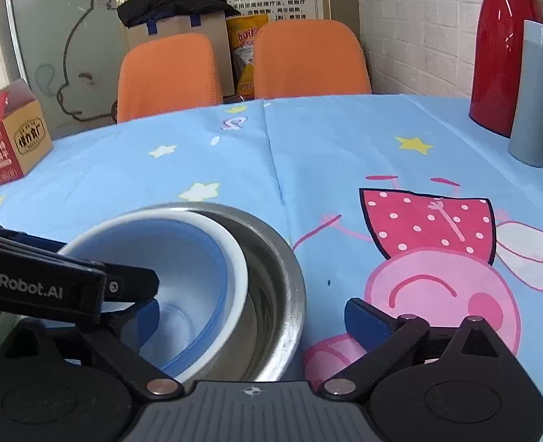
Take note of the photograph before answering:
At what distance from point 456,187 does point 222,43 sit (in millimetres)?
1091

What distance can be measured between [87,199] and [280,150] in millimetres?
220

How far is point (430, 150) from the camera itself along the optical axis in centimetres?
31.2

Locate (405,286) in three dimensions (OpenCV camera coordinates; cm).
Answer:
(8.2, 3.9, 16.8)

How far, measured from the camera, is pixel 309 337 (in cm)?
14.6

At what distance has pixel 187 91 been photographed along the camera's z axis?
839mm

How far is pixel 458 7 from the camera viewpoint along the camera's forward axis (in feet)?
1.555

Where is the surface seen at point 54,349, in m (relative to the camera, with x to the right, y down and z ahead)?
(-0.055, 0.033, 0.058)

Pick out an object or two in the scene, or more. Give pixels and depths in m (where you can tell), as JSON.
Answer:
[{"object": "blue bowl", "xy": [181, 281], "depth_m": 0.151}, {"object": "steel bowl", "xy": [274, 285]}]

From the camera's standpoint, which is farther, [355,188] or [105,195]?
[105,195]

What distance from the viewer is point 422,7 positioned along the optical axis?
0.621 m

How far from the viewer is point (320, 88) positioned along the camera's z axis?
876mm

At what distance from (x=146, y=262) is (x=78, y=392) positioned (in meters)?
0.112

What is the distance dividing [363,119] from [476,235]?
0.830ft

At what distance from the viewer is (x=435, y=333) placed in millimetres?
81

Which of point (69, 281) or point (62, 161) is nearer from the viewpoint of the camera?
point (69, 281)

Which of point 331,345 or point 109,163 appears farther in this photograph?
point 109,163

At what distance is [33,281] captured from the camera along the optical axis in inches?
2.32
